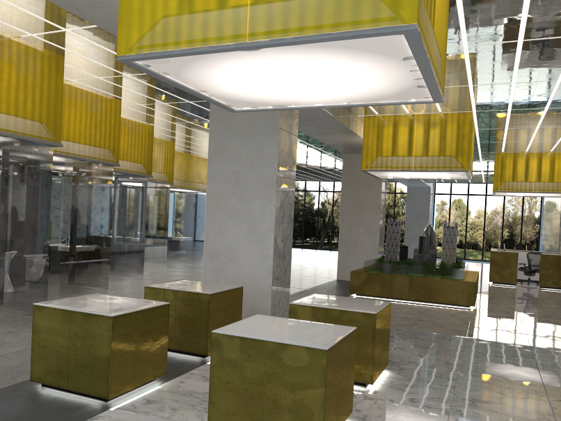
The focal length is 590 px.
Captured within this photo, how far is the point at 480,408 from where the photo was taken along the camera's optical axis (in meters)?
8.82

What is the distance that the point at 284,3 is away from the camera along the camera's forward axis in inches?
231

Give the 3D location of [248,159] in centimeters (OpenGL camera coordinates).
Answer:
(-71, 110, -1305)

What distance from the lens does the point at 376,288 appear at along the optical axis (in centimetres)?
2041

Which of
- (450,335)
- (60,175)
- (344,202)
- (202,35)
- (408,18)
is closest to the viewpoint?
(408,18)

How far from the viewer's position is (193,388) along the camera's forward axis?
8.24m

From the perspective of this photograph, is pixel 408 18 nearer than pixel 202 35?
Yes

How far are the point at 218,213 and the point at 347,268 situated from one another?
1391 cm

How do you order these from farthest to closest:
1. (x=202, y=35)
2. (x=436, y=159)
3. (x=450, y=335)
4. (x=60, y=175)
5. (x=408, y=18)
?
1. (x=60, y=175)
2. (x=436, y=159)
3. (x=450, y=335)
4. (x=202, y=35)
5. (x=408, y=18)

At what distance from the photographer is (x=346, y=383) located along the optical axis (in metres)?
7.29

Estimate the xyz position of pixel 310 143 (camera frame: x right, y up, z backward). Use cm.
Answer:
(125, 299, -2742)

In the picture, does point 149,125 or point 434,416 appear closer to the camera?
point 434,416

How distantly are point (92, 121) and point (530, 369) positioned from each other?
12060 millimetres

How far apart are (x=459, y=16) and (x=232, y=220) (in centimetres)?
568

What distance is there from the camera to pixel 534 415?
346 inches

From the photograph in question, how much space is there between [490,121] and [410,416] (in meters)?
14.9

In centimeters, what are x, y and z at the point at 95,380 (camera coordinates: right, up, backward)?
(-230, -214, -710)

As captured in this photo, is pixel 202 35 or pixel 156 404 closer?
pixel 202 35

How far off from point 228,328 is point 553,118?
16626 mm

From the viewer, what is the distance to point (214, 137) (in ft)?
43.6

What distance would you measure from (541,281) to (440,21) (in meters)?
23.5

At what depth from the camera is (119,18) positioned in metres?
6.43

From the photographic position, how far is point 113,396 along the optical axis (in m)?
7.13
